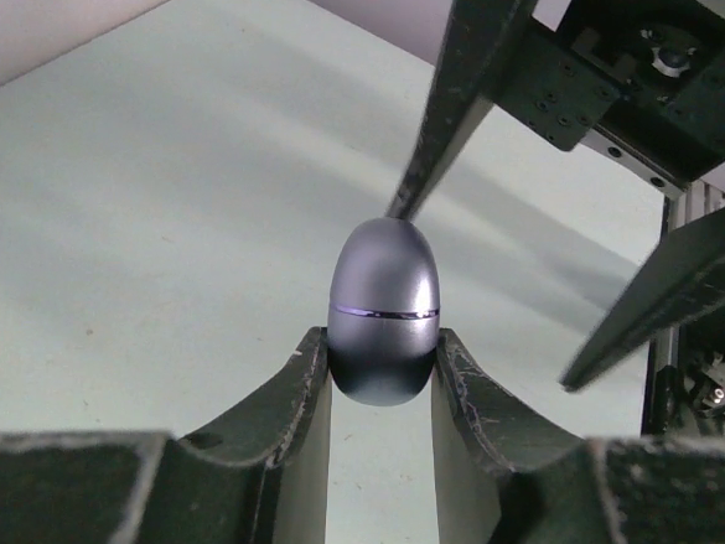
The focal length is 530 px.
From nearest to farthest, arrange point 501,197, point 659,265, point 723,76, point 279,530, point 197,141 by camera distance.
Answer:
point 279,530 → point 723,76 → point 659,265 → point 197,141 → point 501,197

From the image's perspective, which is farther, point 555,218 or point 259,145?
point 555,218

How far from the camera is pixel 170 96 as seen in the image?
0.592m

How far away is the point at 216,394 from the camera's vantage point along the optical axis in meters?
0.412

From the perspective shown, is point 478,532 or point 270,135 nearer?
point 478,532

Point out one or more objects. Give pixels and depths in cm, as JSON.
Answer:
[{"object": "case", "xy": [384, 302], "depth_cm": 12.2}]

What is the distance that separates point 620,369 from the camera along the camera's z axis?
0.524 metres

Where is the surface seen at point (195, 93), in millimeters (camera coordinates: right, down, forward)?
(-186, -200, 606)

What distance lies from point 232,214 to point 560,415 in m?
0.359

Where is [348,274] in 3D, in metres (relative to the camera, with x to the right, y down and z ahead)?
(-0.003, 0.001, 0.127)

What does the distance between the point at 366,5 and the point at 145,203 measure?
1.663 ft

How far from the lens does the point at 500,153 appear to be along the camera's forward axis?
2.248ft

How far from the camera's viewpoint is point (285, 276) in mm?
491

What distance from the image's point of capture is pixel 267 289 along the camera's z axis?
1.567 ft

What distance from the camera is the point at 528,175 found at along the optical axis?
0.671 meters

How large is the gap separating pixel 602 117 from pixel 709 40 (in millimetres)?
51

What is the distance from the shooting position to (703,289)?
154 mm

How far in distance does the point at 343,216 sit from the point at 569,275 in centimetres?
26.0
